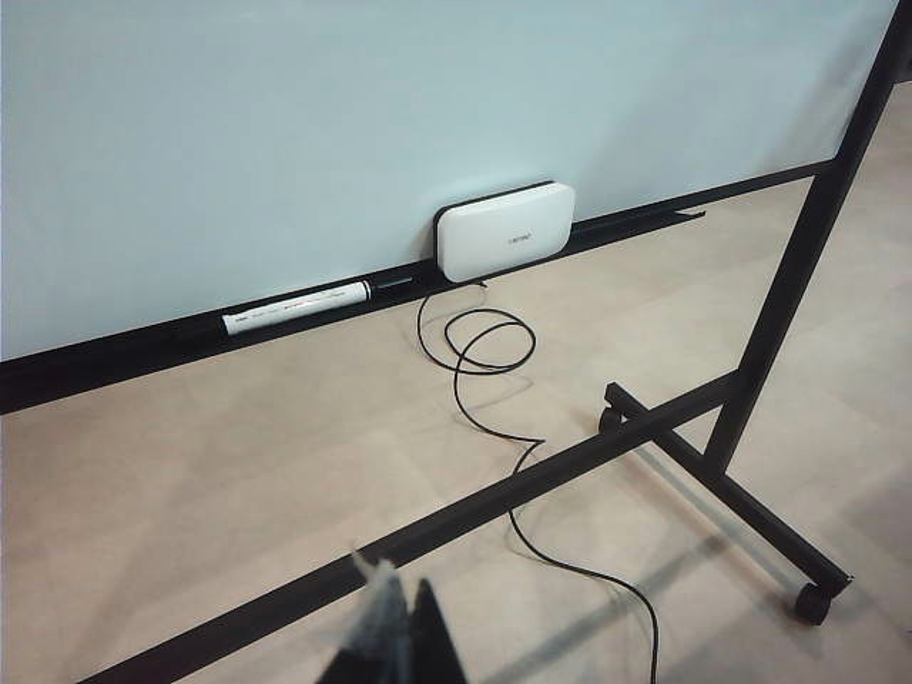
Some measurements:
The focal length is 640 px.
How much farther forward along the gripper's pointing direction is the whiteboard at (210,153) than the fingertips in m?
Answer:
0.336 metres
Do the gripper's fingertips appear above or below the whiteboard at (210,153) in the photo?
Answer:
below
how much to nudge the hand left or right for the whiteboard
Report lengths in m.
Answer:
left by 0.151 metres
